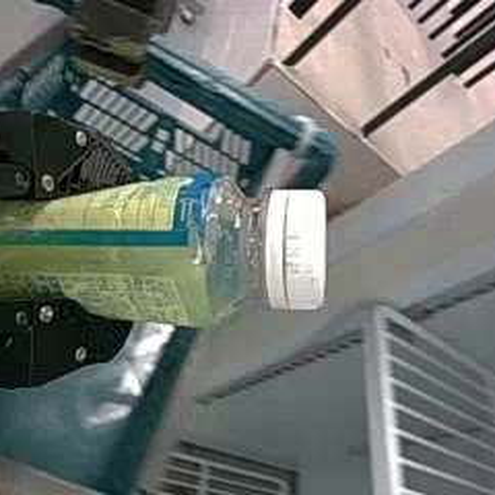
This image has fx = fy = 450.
Q: Suppose the camera were aimed squarely at the white cap @ 295,256. Which way, left or right, should it pan to center the bottle @ 166,250?
A: left
Q: If the bottle @ 166,250 is tapped gently on its right side as the camera sees it, so it shifts a bit, are the white cap @ 295,256 and the bottle @ 166,250 further apart or closer together afterwards?
A: further apart
